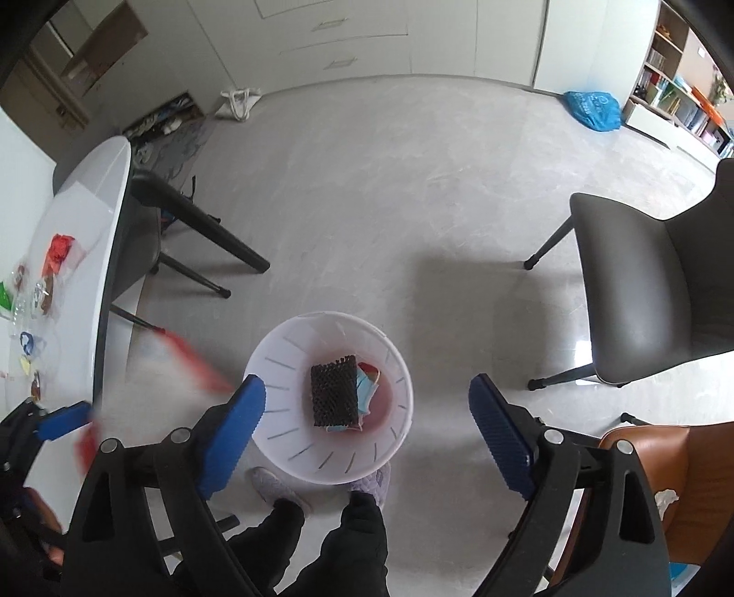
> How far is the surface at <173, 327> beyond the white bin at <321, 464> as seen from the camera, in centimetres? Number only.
67.3
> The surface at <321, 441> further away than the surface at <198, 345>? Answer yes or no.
no
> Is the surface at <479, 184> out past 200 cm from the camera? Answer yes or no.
no
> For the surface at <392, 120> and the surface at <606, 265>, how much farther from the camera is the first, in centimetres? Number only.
80.5
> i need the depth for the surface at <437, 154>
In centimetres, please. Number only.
111.9
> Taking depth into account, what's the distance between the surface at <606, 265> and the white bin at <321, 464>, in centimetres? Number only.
66.3
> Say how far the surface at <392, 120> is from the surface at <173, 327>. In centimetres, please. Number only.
146.4
